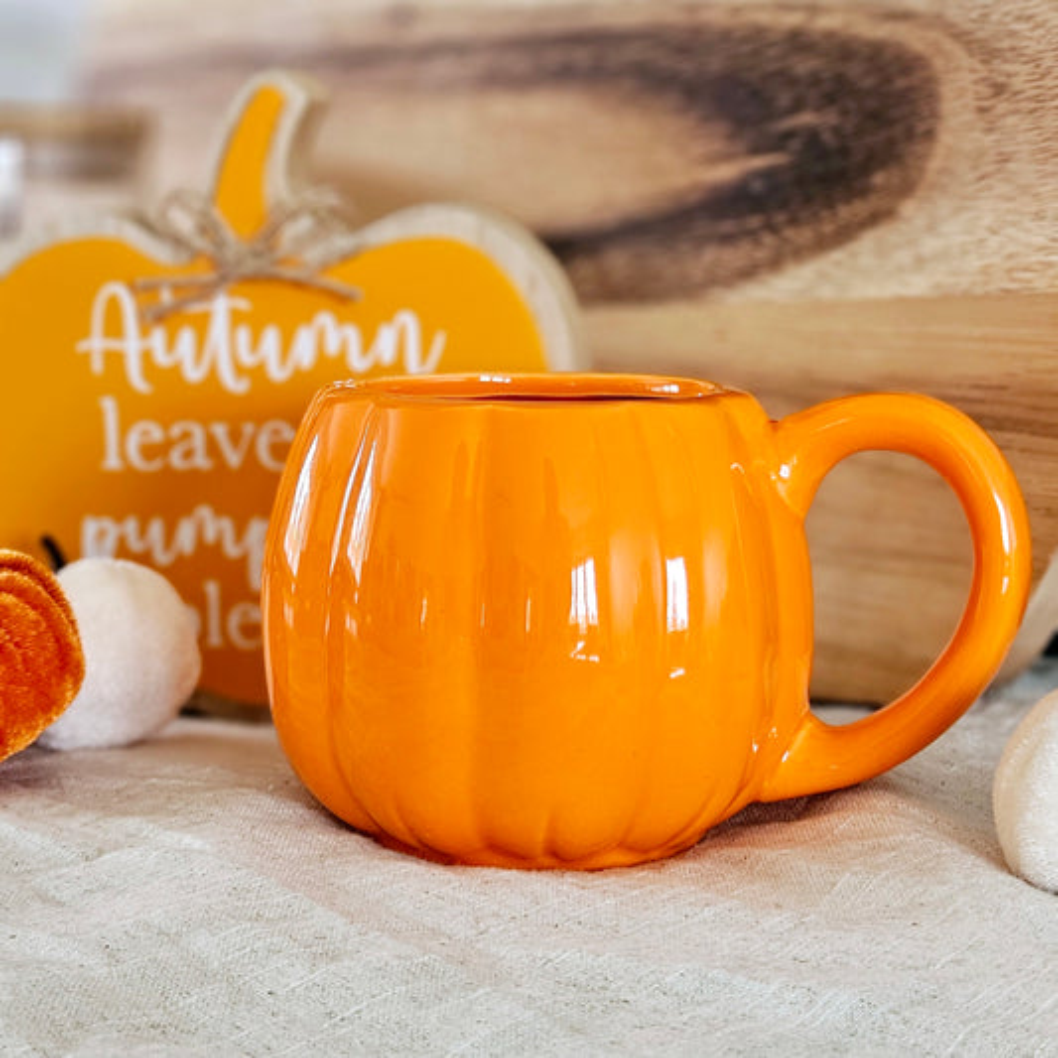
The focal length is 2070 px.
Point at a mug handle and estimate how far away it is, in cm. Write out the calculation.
Location: (987, 588)
Edge pixels: (892, 767), (927, 397)
Size in the image = √((927 - 892)² + (767 - 397)²) = 372 px
Physical size ≈ 6.8 cm
Depth = focal length · physical size / size in the image = 2070 · 6.8 / 372 = 37.8 cm
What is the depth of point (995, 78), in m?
0.449
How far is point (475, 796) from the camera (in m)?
0.364
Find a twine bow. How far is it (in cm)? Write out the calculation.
Location: (243, 253)
Edge pixels: (133, 280), (346, 229)
Size in the image = √((346 - 133)² + (280 - 229)²) = 219 px
Physical size ≈ 5.0 cm
Depth = focal length · physical size / size in the image = 2070 · 5.0 / 219 = 47.3 cm
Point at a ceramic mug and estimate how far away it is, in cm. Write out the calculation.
Location: (586, 606)
Edge pixels: (264, 636), (1027, 570)
Size in the image = √((1027 - 264)² + (636 - 570)²) = 766 px
Physical size ≈ 13.5 cm
Depth = focal length · physical size / size in the image = 2070 · 13.5 / 766 = 36.5 cm
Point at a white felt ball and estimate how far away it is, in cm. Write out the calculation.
Location: (126, 654)
Edge pixels: (116, 745), (135, 562)
Size in the image = √((135 - 116)² + (745 - 562)²) = 184 px
Physical size ≈ 3.8 cm
Depth = focal length · physical size / size in the image = 2070 · 3.8 / 184 = 42.8 cm
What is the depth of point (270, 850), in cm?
37.5
